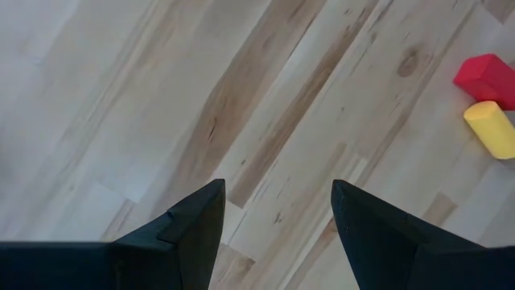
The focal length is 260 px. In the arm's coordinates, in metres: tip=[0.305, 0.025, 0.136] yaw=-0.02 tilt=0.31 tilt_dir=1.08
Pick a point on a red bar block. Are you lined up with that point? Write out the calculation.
Red bar block: at (485, 76)
Spot straight below the gripper: (248, 156)
Gap right in the picture ≈ 0.236 m
Gap up in the picture ≈ 0.077 m
Picture right, in the arm's axes = (cos(yaw), sin(yaw)) = (cos(-0.02), sin(-0.02)) = (1.000, -0.020)
Picture up, in the arm's axes = (-sin(yaw), cos(yaw)) = (0.020, 1.000)
Move = gap right * picture right + gap up * picture up = 0.236 * (1.000, -0.020) + 0.077 * (0.020, 1.000) = (0.238, 0.072) m
Goal = tip + move = (0.305, 0.025) + (0.238, 0.072) = (0.543, 0.097) m
Length of the move = sqrt(0.238^2 + 0.072^2) = 0.249 m
Lined up (within 0.02 m)? 0.249 >= 0.02, so no
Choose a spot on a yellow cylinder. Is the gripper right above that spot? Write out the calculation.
Yellow cylinder: at (485, 117)
Spot straight below the gripper: (248, 156)
Gap right in the picture ≈ 0.246 m
Gap up in the picture ≈ 0.038 m
Picture right, in the arm's axes = (cos(yaw), sin(yaw)) = (cos(-0.02), sin(-0.02)) = (1.000, -0.020)
Picture up, in the arm's axes = (-sin(yaw), cos(yaw)) = (0.020, 1.000)
Move = gap right * picture right + gap up * picture up = 0.246 * (1.000, -0.020) + 0.038 * (0.020, 1.000) = (0.247, 0.033) m
Goal = tip + move = (0.305, 0.025) + (0.247, 0.033) = (0.552, 0.058) m
Length of the move = sqrt(0.247^2 + 0.033^2) = 0.249 m
Lined up (within 0.02 m)? 0.249 >= 0.02, so no
